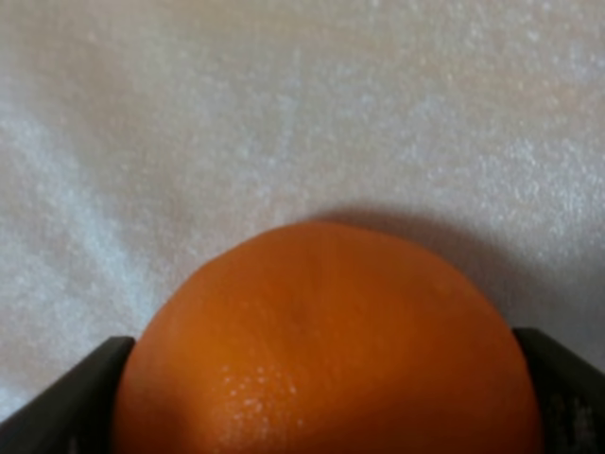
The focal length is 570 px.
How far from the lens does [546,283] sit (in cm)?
11.7

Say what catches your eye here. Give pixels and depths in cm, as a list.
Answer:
- fruit (321, 331): 7.9 cm

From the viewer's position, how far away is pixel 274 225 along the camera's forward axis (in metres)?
0.116

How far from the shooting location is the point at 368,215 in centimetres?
11.3

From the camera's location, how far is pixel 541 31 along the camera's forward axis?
0.305ft

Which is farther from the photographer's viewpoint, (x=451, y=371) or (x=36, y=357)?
(x=36, y=357)

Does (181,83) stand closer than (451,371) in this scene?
No

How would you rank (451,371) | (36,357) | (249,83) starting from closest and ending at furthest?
1. (451,371)
2. (249,83)
3. (36,357)

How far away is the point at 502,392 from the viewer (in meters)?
0.084

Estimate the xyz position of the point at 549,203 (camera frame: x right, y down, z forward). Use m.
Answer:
(0.046, -0.004, 0.108)

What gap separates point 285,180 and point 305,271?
0.030m

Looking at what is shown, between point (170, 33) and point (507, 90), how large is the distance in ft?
0.190

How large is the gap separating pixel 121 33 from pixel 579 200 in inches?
3.43

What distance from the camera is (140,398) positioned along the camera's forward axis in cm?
8.7

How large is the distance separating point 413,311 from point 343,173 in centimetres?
3.5

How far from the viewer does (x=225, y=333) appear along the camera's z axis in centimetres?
8.1

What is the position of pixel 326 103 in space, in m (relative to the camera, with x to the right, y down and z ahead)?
(0.004, -0.022, 0.102)

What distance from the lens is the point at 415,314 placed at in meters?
0.082
